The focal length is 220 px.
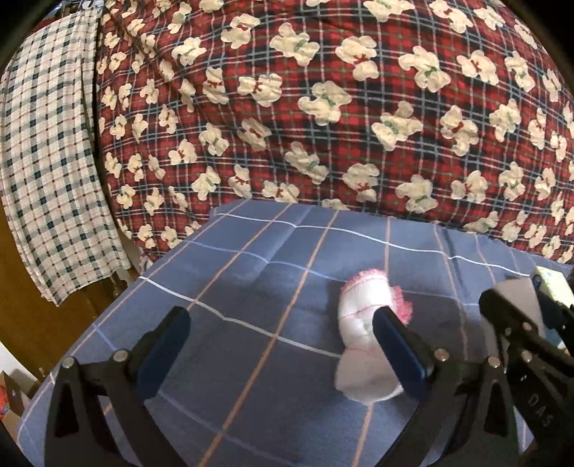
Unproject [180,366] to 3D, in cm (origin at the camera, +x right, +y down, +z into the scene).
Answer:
(-8.2, 9.9, 14.7)

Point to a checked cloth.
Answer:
(47, 155)

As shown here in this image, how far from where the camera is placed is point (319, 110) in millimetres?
274

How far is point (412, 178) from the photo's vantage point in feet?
0.936

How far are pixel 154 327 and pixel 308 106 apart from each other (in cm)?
34.2

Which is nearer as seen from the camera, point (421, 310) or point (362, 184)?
point (421, 310)

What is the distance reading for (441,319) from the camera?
166 mm

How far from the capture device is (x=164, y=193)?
0.505 meters

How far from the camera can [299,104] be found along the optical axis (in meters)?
0.278

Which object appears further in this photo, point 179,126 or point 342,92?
point 179,126

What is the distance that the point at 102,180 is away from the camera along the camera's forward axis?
1.616ft

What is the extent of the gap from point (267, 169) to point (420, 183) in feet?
0.890

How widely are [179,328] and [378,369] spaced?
0.358 feet

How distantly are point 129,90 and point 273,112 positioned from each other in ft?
1.424

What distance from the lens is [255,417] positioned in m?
0.116

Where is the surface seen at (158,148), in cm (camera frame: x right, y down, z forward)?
(-29.9, -23.8, 43.8)

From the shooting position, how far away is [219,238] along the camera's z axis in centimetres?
31.0

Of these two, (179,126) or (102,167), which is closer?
(179,126)
